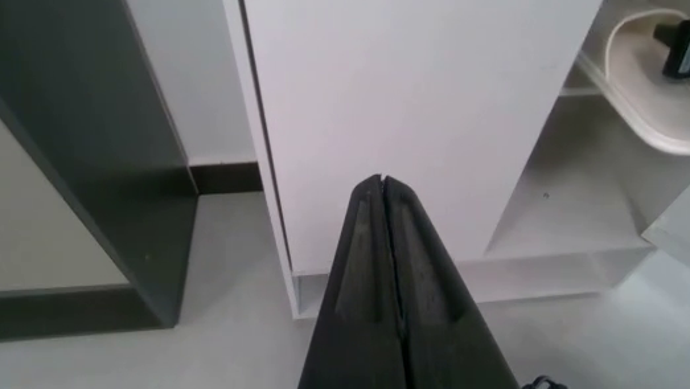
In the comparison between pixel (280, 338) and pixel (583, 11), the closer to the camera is pixel (583, 11).
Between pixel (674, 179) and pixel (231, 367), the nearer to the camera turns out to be pixel (674, 179).
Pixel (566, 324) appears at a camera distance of 57.6 cm.
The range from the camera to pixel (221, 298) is 59.3 cm.
